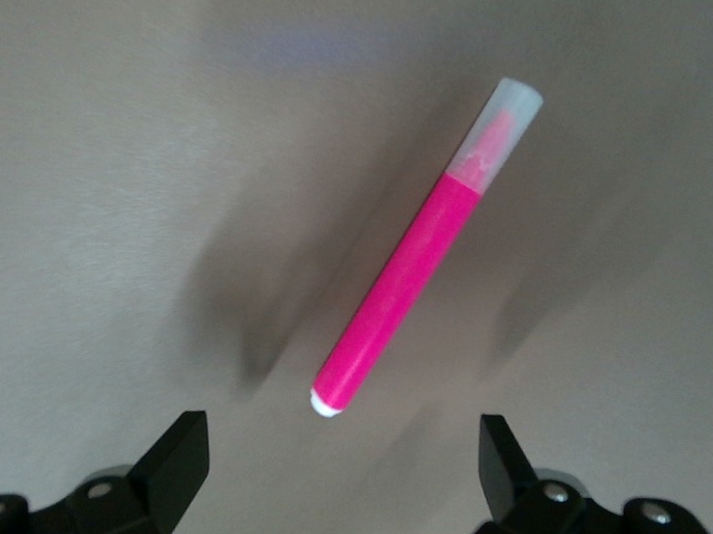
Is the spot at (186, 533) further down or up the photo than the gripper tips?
down
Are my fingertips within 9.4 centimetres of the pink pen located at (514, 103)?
no
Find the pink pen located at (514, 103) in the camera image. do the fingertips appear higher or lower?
lower
